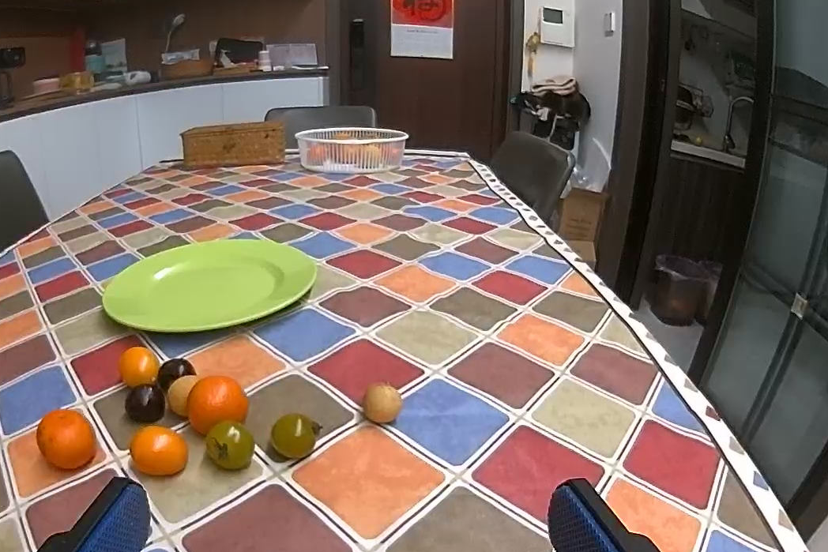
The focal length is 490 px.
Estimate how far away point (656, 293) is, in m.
1.924
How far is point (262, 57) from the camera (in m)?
2.041
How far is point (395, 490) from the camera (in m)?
0.266
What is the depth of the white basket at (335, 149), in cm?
108.4
